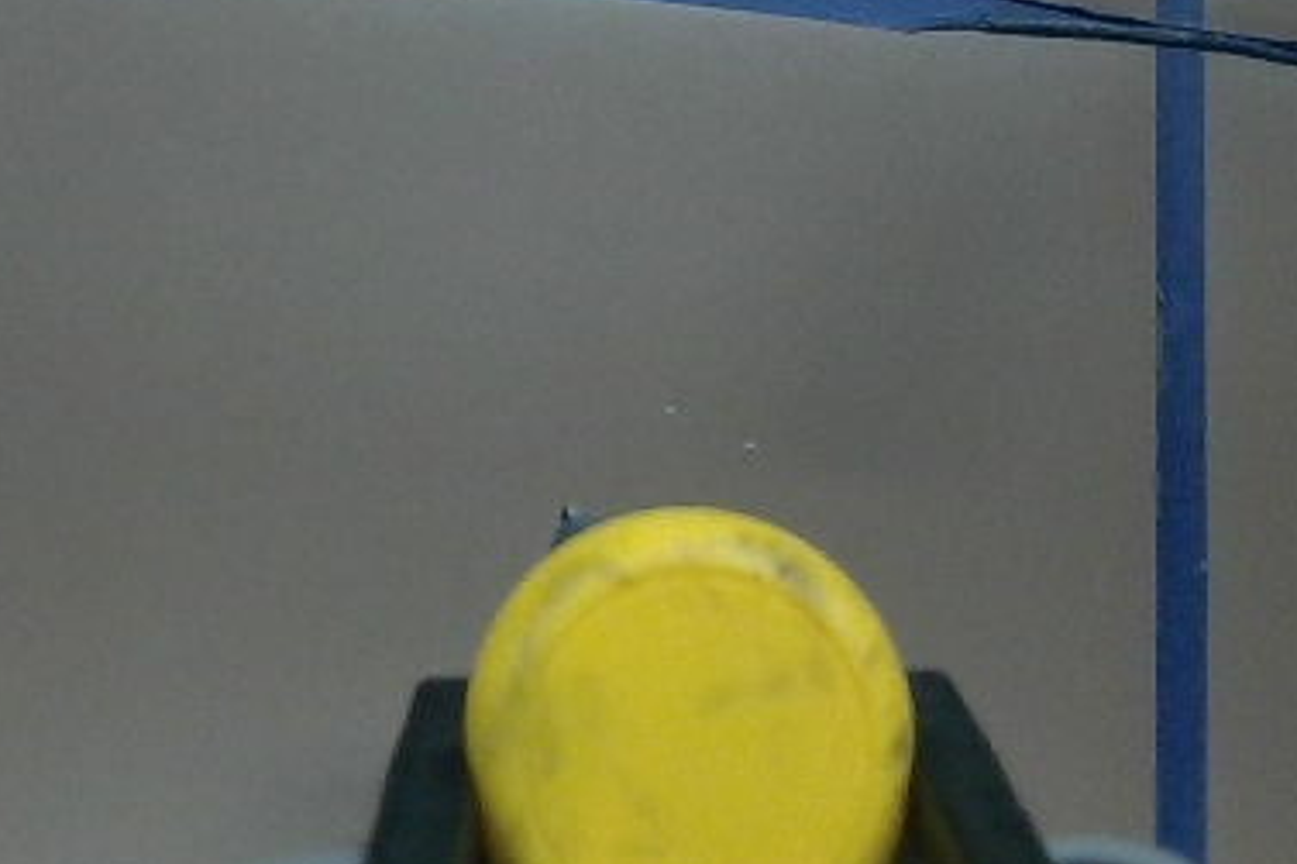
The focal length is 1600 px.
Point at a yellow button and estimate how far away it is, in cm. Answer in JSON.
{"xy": [693, 728], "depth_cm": 13.8}
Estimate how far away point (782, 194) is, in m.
0.274
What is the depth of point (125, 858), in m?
0.237
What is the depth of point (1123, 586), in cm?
28.0
